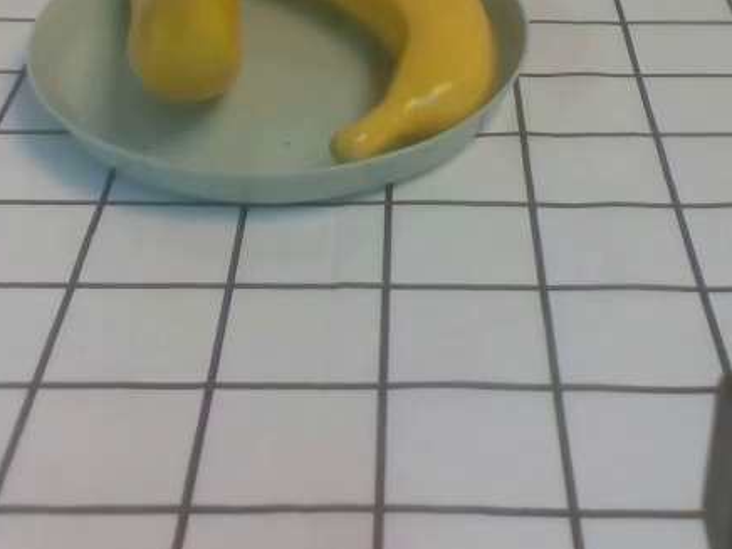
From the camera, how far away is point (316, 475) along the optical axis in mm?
267

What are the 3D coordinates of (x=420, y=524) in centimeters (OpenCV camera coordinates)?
(1.4, 6.3, 25.6)

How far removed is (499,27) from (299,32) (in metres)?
0.084

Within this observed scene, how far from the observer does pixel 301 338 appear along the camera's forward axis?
11.94 inches

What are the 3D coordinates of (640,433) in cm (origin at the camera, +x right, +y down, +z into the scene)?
(7.4, 4.3, 27.5)

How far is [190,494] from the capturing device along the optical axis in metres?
0.264

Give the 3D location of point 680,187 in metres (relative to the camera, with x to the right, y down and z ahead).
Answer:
(0.110, -0.031, 0.354)

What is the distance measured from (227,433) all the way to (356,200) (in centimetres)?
10.5

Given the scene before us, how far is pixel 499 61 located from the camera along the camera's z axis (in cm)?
39.3

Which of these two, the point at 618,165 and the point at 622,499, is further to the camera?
the point at 618,165

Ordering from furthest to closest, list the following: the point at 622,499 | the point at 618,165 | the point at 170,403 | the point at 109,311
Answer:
the point at 618,165 > the point at 109,311 > the point at 170,403 > the point at 622,499

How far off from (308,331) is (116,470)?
2.68 inches

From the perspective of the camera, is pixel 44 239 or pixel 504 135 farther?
pixel 504 135

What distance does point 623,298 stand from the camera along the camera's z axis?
313 mm

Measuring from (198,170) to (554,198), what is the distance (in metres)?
0.121

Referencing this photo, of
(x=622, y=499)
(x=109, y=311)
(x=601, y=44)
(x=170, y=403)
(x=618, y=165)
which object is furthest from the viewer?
(x=601, y=44)

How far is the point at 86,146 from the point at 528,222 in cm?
15.3

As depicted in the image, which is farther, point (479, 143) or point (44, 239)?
point (479, 143)

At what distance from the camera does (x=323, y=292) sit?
317mm

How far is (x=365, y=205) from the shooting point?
348 millimetres

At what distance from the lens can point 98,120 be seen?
0.381 metres

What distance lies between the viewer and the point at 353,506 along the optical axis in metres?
0.260

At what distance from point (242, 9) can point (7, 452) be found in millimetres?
236
